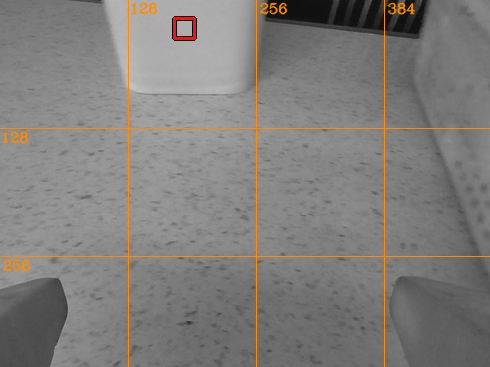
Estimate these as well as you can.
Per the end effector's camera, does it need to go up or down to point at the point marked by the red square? Up
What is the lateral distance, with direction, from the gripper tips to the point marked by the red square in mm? Left: 30 mm
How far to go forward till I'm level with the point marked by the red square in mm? 191 mm
